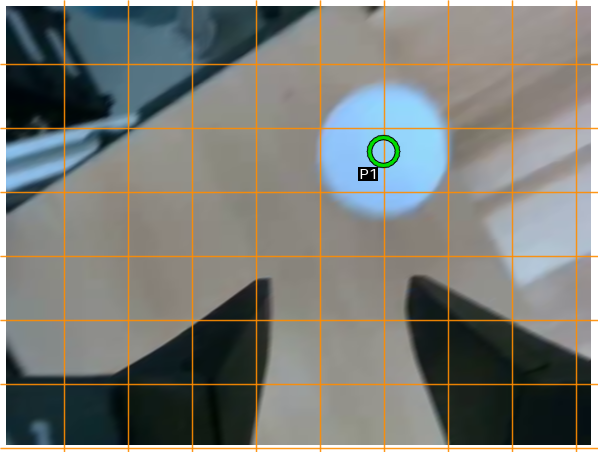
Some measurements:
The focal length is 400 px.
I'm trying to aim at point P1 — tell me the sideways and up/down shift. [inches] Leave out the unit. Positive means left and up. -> (-0.2, 1.7)
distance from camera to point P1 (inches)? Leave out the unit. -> 3.1
